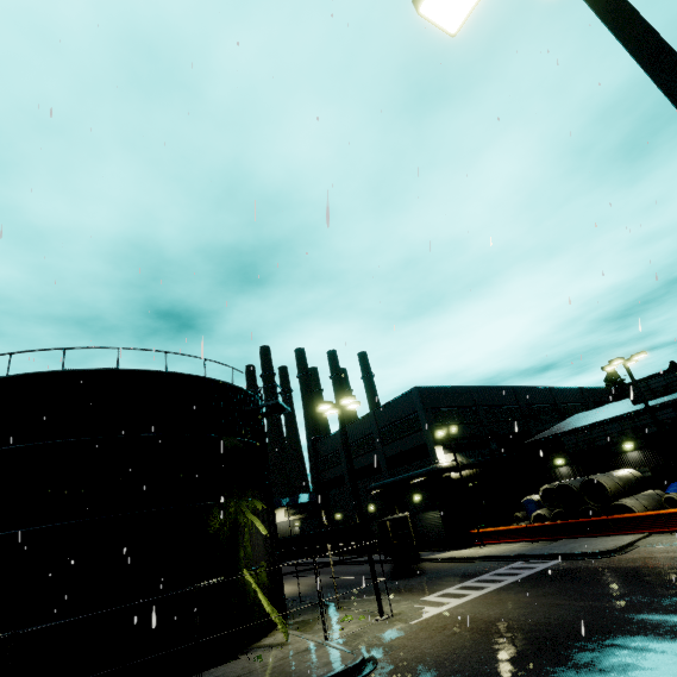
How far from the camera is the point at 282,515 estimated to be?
7202 cm

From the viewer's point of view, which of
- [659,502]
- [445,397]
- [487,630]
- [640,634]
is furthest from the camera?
[445,397]

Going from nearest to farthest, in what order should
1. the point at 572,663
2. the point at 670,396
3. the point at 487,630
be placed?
the point at 572,663 → the point at 487,630 → the point at 670,396

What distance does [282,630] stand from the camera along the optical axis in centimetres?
1523

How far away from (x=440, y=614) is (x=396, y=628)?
7.69ft

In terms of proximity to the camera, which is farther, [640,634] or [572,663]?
[640,634]

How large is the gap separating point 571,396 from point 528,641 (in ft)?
164

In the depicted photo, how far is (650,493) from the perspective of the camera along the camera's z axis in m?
27.5

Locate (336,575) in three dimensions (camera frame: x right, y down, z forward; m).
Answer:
(-0.29, 21.32, 33.36)

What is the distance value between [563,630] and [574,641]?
1105mm

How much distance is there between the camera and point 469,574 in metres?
22.8

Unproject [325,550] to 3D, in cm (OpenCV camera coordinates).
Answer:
(-154, 2360, 4132)

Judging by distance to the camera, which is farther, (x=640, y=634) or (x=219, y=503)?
(x=219, y=503)

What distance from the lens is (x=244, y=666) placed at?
43.8ft

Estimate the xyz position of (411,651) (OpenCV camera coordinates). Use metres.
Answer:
(2.42, 10.59, 12.53)

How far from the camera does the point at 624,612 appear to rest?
40.5ft

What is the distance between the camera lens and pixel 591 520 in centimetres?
2524

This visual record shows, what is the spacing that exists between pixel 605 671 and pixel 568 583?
9.17 m

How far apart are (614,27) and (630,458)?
37539mm

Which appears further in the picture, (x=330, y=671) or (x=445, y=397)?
(x=445, y=397)

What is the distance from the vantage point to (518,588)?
17.6m

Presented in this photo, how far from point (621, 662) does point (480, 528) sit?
25623mm

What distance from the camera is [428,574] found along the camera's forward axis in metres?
25.3
